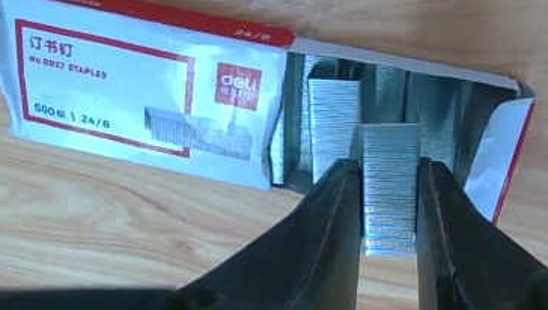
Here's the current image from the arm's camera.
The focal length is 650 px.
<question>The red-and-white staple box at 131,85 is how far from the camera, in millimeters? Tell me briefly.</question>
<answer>Measured from the camera, the red-and-white staple box at 131,85 is 156 millimeters away.</answer>
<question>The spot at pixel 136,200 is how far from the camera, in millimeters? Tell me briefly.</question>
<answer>Measured from the camera, the spot at pixel 136,200 is 190 millimeters away.</answer>
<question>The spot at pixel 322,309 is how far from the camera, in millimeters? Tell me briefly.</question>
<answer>Measured from the camera, the spot at pixel 322,309 is 81 millimeters away.</answer>
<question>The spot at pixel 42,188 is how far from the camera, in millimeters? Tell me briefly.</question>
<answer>Measured from the camera, the spot at pixel 42,188 is 196 millimeters away.</answer>
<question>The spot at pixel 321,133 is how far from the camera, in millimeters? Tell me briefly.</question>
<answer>Measured from the camera, the spot at pixel 321,133 is 152 millimeters away.</answer>
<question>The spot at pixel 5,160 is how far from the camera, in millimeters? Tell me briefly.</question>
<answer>Measured from the camera, the spot at pixel 5,160 is 194 millimeters away.</answer>
